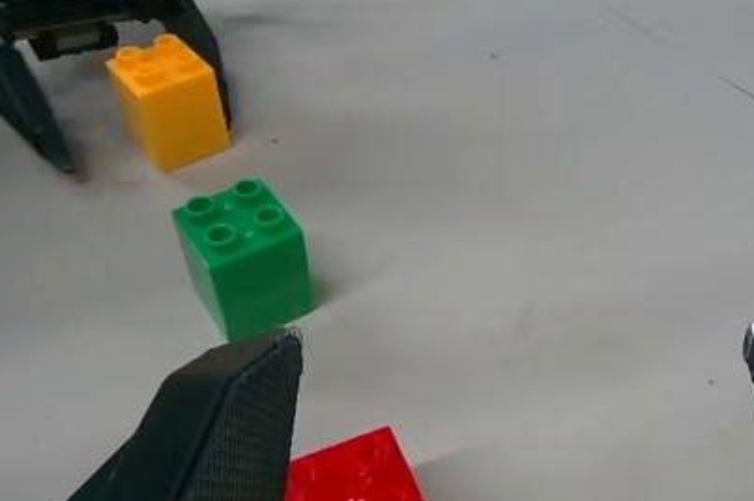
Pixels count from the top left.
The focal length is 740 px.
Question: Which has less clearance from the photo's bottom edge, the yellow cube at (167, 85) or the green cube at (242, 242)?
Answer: the green cube

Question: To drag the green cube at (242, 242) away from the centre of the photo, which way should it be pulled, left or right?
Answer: left

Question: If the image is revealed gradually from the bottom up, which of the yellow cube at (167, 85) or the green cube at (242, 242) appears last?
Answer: the yellow cube

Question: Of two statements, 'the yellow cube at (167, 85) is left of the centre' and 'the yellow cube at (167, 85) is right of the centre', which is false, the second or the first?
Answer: the second

